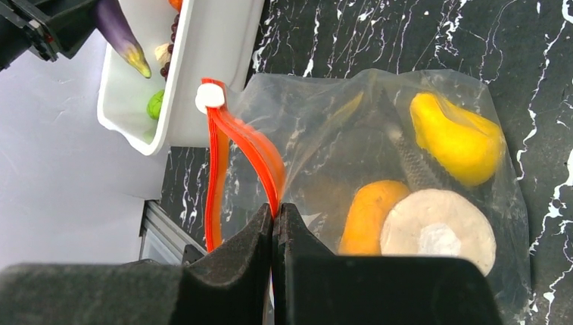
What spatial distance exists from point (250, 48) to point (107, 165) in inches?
17.11

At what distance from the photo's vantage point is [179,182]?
716mm

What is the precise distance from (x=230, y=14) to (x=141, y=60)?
15.0 centimetres

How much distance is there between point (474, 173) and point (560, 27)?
0.477 feet

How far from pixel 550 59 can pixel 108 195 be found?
81.1cm

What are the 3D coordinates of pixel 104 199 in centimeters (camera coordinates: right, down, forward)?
(-41.6, 8.5, 75.3)

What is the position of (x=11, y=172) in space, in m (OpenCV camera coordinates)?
(-0.522, 0.019, 0.627)

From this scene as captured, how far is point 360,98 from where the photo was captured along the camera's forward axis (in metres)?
0.383

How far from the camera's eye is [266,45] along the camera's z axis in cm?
54.2

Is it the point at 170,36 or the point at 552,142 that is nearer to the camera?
the point at 552,142

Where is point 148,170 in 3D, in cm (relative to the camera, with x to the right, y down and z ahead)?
(-33.4, 1.9, 80.0)

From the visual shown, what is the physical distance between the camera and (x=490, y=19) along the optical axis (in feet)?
1.011

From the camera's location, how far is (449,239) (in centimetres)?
21.7

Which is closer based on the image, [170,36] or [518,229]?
[518,229]

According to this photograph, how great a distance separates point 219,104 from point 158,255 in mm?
693

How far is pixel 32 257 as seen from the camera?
68.7 centimetres

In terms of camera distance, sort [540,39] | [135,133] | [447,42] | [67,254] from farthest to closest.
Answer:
1. [67,254]
2. [135,133]
3. [447,42]
4. [540,39]

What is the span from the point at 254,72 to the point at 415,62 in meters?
0.281

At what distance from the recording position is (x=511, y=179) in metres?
0.285

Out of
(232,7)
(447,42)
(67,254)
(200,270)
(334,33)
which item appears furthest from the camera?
(67,254)

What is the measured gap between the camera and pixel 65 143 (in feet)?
2.206

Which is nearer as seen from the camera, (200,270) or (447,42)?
(200,270)

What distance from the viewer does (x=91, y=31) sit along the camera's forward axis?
440mm
